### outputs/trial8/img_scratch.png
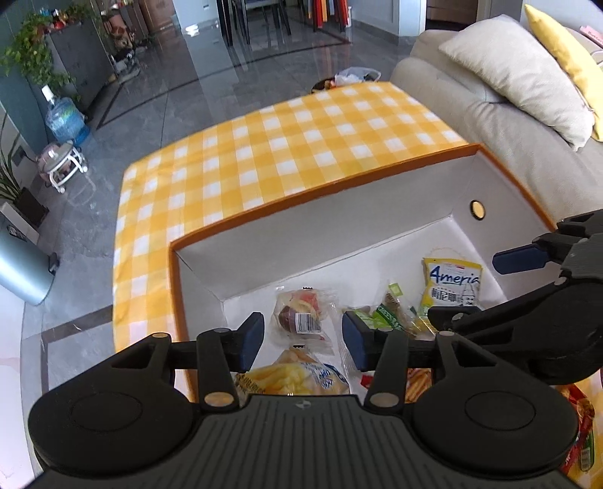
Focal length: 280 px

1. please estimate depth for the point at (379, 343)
Somewhere near 4.0 inches.
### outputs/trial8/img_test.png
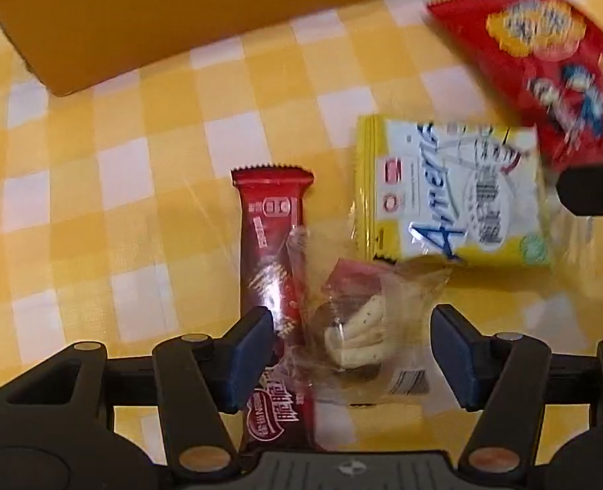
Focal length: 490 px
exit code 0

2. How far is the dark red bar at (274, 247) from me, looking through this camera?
7.9 inches.
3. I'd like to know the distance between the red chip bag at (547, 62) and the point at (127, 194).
It's about 8.5 inches.
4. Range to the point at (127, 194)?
Roughly 8.8 inches.
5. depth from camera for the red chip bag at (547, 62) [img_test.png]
That's 8.4 inches.
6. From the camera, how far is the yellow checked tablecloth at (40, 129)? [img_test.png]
The camera is 9.3 inches from the yellow checked tablecloth at (40, 129).
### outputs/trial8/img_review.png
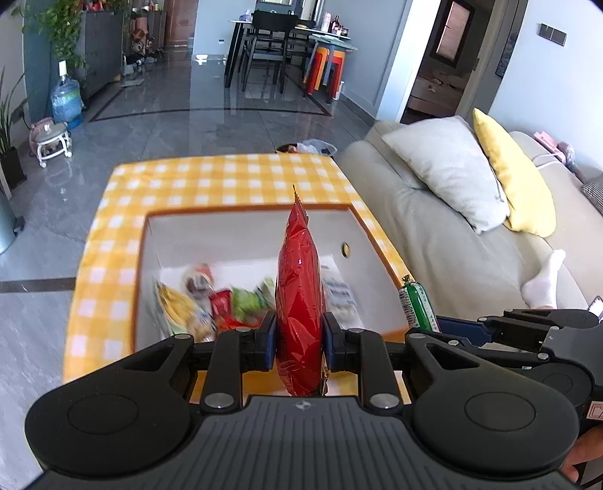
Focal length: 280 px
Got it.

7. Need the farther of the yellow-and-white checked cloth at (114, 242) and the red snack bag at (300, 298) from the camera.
The yellow-and-white checked cloth, it's more distant.
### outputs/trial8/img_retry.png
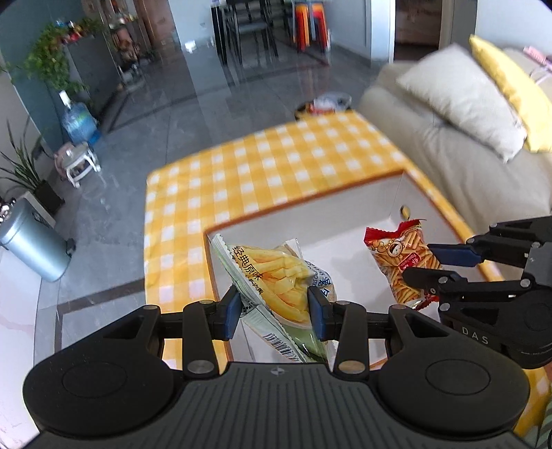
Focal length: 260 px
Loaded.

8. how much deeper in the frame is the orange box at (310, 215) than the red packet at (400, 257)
Roughly 6.0 inches.
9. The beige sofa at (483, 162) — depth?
It's about 19.2 inches away.
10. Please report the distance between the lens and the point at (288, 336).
The point at (288, 336) sits about 5.1 inches away.
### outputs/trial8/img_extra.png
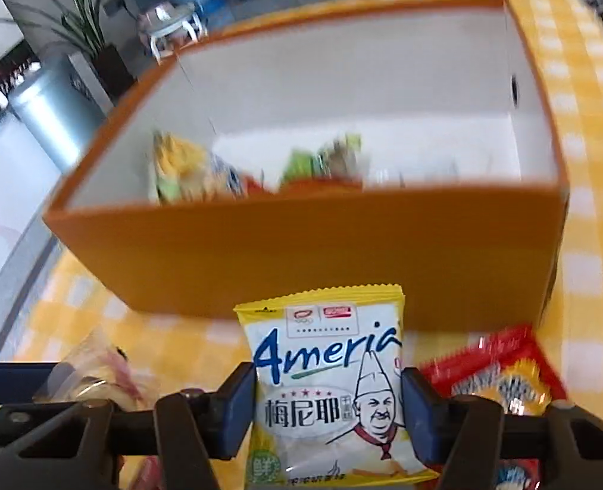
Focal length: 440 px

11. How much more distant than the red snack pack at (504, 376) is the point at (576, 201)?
Close to 2.9 inches.
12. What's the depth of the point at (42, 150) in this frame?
Around 55.6 inches.
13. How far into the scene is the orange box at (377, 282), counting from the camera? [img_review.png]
Depth: 14.5 inches.
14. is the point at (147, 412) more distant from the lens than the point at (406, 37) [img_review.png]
No
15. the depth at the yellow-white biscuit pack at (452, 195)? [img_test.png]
7.4 inches, roughly.
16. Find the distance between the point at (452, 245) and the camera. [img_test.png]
Around 7.2 inches.
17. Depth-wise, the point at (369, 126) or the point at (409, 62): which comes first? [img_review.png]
The point at (409, 62) is closest.
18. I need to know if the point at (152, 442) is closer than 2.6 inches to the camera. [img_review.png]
Yes
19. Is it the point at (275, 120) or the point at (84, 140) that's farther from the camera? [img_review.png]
The point at (275, 120), it's more distant.
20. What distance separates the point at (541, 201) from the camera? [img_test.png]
Close to 7.4 inches.
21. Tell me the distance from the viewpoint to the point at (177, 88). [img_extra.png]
I'd say 15.2 inches.
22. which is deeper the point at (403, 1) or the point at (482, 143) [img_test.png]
The point at (403, 1) sits farther back.
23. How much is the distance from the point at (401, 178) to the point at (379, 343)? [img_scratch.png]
Somewhere around 6.5 inches.
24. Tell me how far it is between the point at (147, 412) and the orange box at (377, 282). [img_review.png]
Estimated: 13.6 inches.
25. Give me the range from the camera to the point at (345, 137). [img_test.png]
9.1 inches or so.
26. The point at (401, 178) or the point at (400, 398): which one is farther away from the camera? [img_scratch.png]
The point at (401, 178) is farther.
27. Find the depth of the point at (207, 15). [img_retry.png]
116.6 inches from the camera.
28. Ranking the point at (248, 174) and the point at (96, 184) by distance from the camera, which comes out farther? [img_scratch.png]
Looks like the point at (96, 184).
